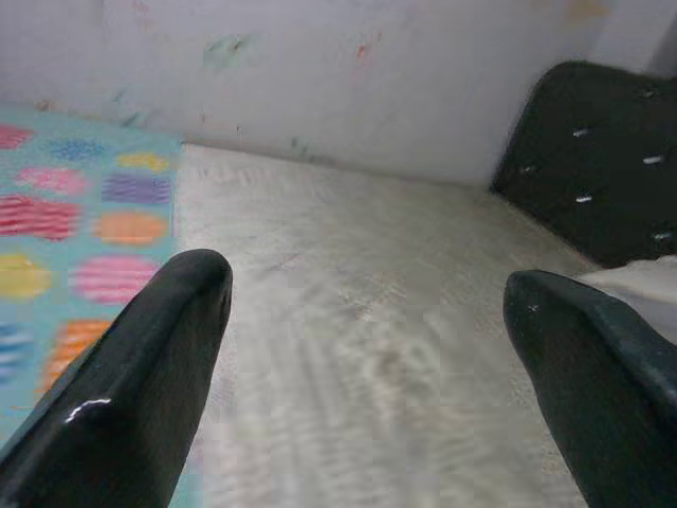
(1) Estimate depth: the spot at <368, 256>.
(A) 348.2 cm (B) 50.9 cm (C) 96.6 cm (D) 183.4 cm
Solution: C
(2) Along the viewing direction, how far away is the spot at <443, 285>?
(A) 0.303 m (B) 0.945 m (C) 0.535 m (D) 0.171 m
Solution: B
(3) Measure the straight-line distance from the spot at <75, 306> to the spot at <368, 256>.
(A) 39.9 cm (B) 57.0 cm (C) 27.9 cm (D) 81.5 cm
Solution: B
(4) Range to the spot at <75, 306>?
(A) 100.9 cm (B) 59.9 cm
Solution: B
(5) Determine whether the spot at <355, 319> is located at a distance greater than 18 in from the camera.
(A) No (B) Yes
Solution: B
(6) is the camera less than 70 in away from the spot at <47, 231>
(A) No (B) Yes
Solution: B
